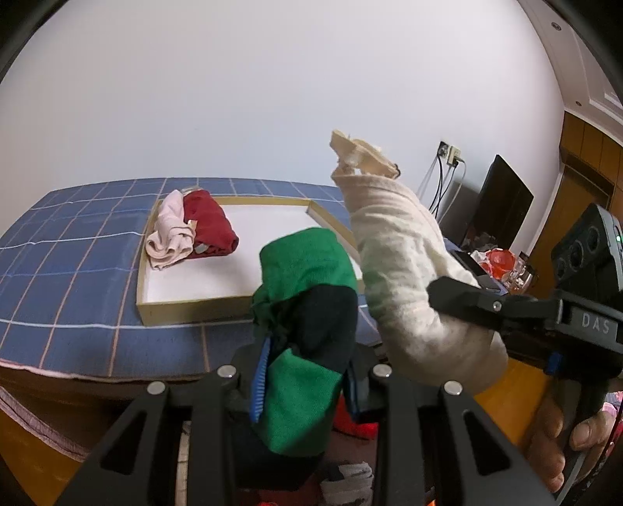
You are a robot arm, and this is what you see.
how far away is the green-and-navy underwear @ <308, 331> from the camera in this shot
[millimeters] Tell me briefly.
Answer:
The green-and-navy underwear @ <308, 331> appears at a camera distance of 89mm.
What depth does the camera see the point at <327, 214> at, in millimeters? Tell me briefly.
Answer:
From the viewpoint of this photo, the point at <327, 214> is 433mm away.
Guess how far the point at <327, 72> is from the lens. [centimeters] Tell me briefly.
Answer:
The point at <327, 72> sits 49.5cm from the camera.
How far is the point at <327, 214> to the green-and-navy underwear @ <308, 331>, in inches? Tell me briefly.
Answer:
The point at <327, 214> and the green-and-navy underwear @ <308, 331> are 14.4in apart.
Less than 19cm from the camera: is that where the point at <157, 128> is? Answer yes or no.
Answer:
No.
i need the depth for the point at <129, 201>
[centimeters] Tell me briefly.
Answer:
The distance from the camera to the point at <129, 201> is 38.6cm.
